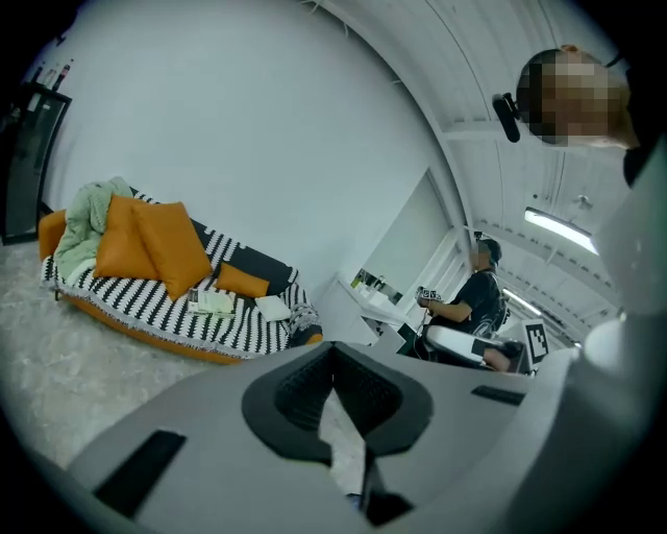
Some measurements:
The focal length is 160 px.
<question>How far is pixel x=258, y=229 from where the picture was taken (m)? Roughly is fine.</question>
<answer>Its depth is about 1.12 metres.</answer>
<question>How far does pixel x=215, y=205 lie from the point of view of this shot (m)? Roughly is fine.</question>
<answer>It's about 0.91 metres away.</answer>
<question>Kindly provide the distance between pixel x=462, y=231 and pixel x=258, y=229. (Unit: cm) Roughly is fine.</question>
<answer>Best guess: 344 centimetres.</answer>
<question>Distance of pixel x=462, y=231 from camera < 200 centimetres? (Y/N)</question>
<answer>N</answer>
